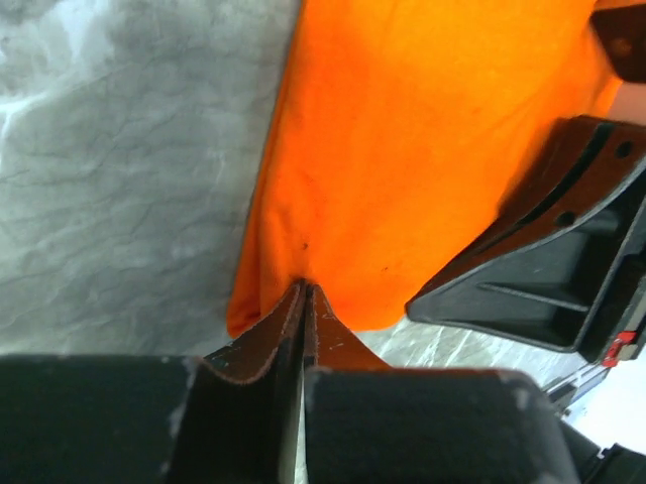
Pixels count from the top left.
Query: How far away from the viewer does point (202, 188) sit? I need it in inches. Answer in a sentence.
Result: The camera is 4.5 in from point (202, 188).
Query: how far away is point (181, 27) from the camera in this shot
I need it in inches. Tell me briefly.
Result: 3.7 in, roughly.
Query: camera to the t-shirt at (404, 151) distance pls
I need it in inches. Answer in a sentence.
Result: The depth is 5.9 in.
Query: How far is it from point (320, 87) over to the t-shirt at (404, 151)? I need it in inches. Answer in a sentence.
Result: They're about 1.8 in apart.
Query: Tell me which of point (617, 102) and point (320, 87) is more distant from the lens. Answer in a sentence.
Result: Point (617, 102) sits farther back.
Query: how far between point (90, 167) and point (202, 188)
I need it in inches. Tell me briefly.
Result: About 1.1 in apart.
